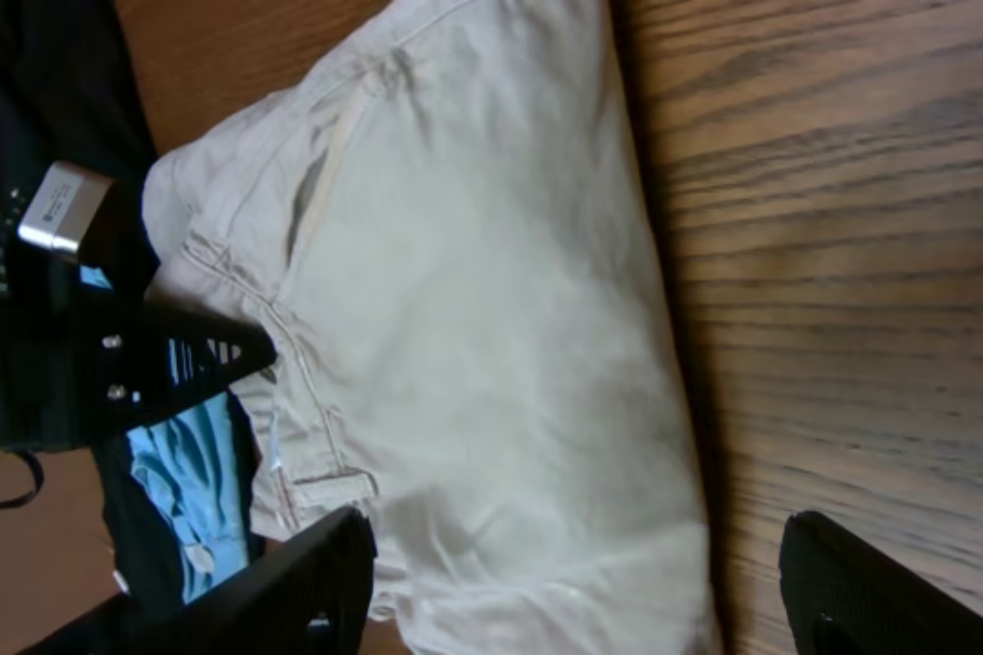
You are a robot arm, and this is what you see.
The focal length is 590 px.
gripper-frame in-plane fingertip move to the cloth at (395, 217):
left 67 mm, then up 17 mm
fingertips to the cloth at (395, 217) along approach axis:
140 mm
